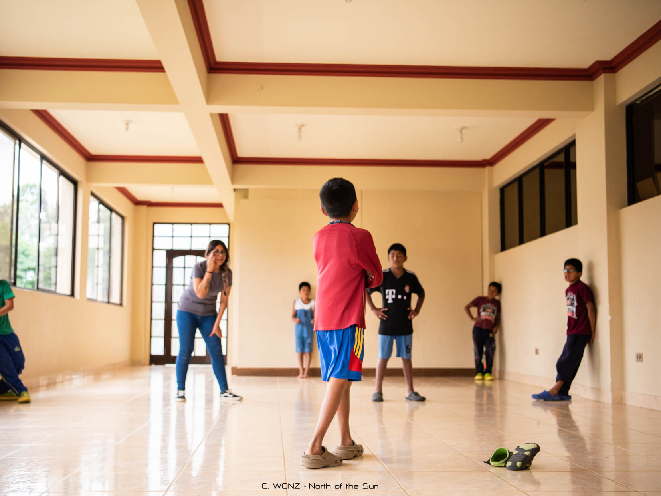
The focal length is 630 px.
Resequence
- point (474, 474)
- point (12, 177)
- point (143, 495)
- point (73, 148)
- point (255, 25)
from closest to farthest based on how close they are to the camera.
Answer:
point (143, 495)
point (474, 474)
point (255, 25)
point (12, 177)
point (73, 148)

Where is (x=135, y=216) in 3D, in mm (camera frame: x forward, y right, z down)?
(11831, -3651, -587)

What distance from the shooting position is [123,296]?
1121 centimetres

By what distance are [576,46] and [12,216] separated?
18.7 ft

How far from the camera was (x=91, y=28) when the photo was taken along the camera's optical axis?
16.1ft

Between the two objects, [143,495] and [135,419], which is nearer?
[143,495]

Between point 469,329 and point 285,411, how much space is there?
4.80m

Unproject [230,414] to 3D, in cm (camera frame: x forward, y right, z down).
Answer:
(438, -69, 115)

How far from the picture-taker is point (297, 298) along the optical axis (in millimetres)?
8876

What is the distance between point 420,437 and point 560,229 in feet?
14.0

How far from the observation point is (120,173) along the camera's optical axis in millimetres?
8860

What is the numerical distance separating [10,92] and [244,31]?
2.26 meters

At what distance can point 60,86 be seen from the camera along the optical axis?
18.3 feet

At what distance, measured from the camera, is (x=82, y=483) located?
2348mm

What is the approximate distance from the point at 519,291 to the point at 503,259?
719 mm

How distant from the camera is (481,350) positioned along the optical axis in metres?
8.38

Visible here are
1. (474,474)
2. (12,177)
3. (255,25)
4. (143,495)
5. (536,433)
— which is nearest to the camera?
(143,495)

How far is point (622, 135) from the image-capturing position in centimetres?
569

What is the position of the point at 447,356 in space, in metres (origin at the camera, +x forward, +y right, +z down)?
(8.81, 1.61, 1.50)

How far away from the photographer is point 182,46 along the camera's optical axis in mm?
4423

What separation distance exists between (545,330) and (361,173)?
326 centimetres

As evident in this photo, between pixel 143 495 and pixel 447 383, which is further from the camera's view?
pixel 447 383

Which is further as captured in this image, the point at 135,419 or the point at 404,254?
the point at 404,254
